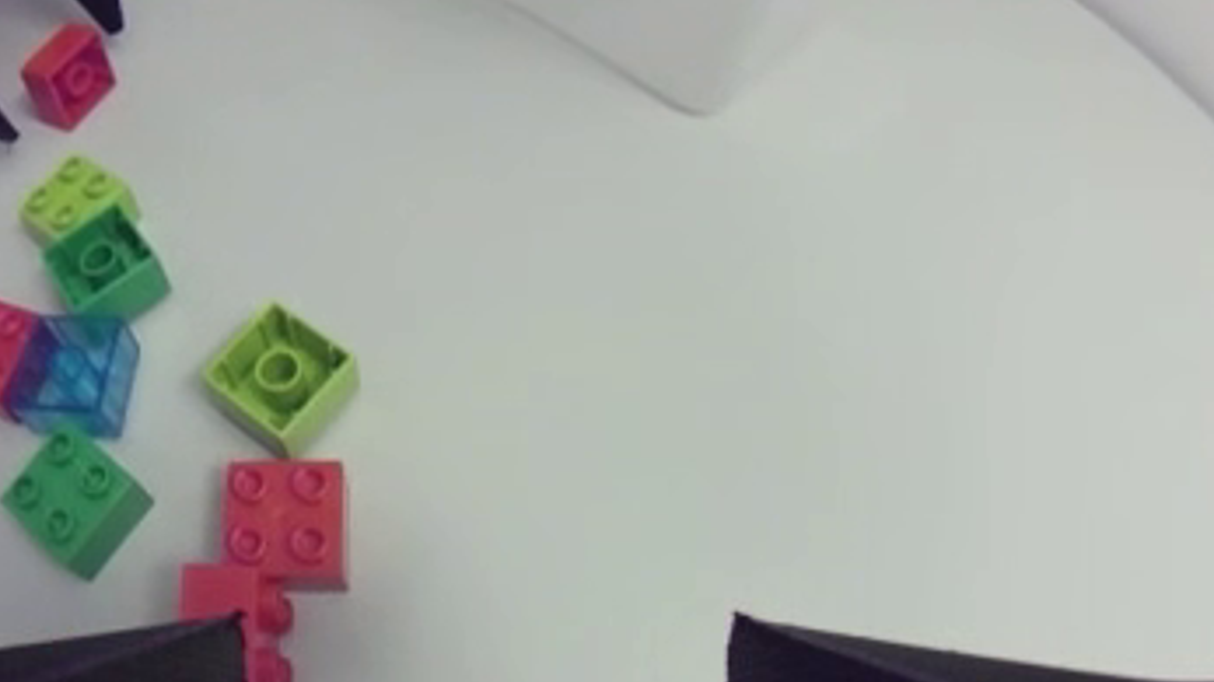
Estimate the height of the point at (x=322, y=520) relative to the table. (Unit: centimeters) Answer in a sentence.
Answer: Measured up from the table, the point at (x=322, y=520) is at 1.9 cm.
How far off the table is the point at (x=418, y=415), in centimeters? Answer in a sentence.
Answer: Measured up from the table, the point at (x=418, y=415) is at 0.0 cm.
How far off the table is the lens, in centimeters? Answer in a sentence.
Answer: The camera is 21.4 cm above the table.
